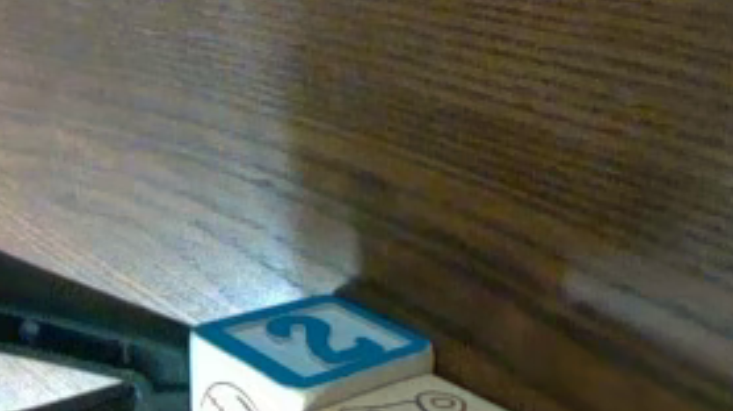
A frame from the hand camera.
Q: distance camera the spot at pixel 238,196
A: Approx. 0.188 metres.
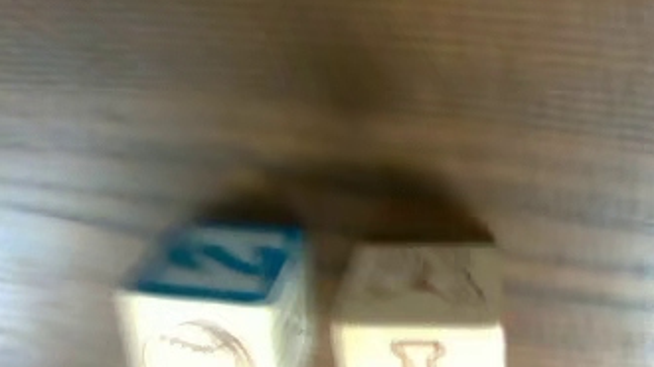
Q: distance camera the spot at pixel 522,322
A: Approx. 0.145 metres.
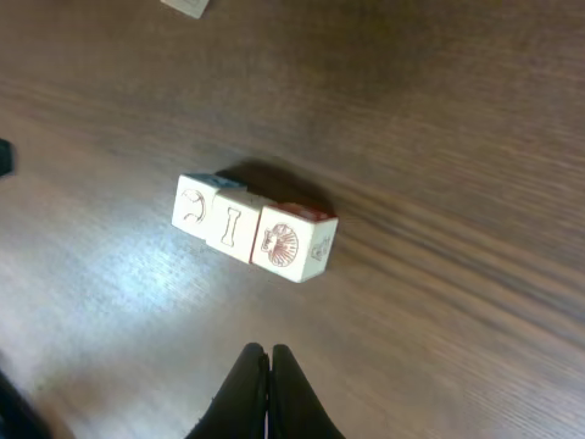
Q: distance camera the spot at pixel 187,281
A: Approx. 0.265 metres.
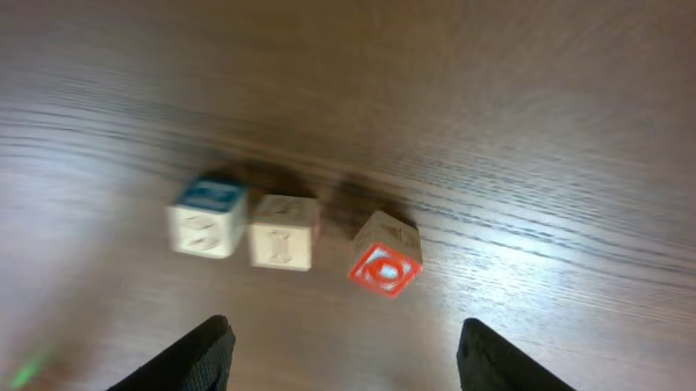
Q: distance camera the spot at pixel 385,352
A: Approx. 0.274 metres.
